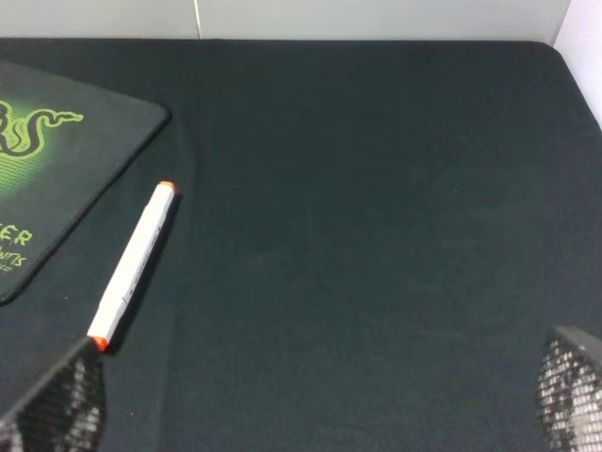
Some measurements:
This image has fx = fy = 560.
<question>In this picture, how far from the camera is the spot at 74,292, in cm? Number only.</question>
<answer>41.8</answer>
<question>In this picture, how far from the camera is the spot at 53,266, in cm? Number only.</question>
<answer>43.4</answer>
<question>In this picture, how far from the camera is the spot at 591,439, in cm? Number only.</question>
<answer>10.8</answer>
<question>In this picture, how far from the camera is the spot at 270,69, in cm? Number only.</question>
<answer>59.3</answer>
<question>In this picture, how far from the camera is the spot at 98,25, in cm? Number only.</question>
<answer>62.6</answer>
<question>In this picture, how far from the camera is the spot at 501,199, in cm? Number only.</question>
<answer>47.5</answer>
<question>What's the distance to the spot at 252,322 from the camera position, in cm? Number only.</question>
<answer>40.0</answer>
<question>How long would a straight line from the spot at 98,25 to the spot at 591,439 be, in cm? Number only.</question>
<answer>64.2</answer>
